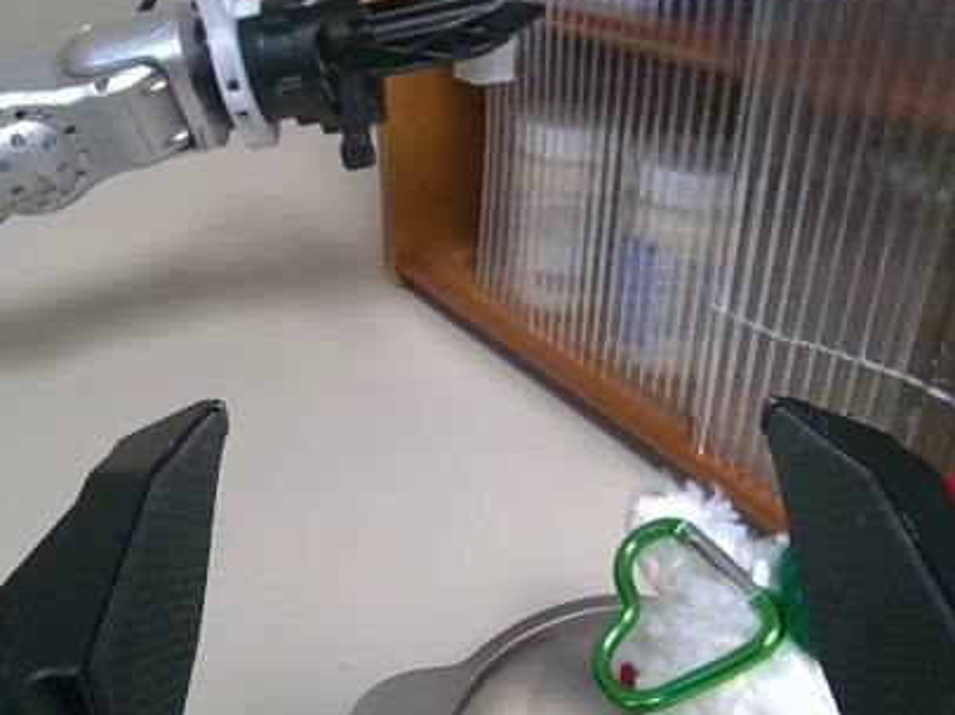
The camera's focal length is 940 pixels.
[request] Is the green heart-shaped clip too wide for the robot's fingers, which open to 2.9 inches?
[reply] No
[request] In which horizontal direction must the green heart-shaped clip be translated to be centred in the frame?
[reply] Left
